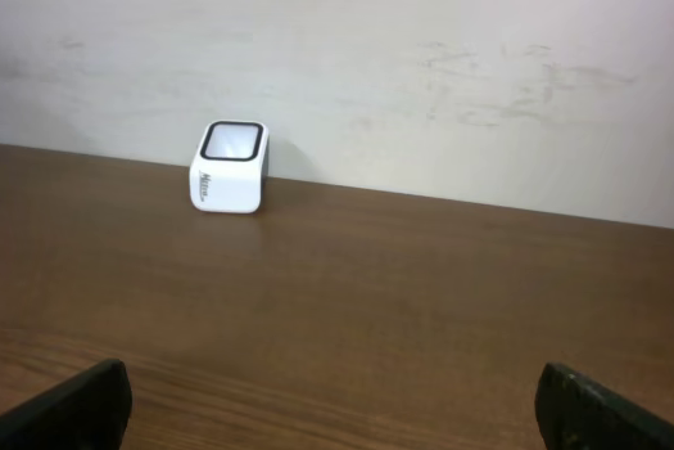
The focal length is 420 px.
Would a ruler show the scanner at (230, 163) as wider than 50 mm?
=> yes
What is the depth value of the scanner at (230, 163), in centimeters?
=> 53
